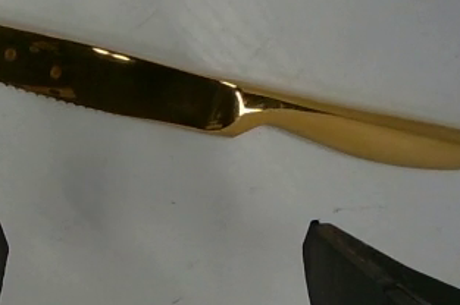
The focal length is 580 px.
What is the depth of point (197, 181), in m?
0.19
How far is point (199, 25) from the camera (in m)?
0.17
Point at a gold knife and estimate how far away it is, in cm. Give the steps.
Position in the image: (78, 74)
Endpoints: (158, 120), (170, 67)
Apparent size = sqrt((170 - 158)**2 + (120 - 67)**2) = 54 px
Physical size ~ 1.7 cm
Distance from the camera = focal length * physical size / apparent size = 580 * 1.7 / 54 = 18.3 cm
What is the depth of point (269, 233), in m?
0.21
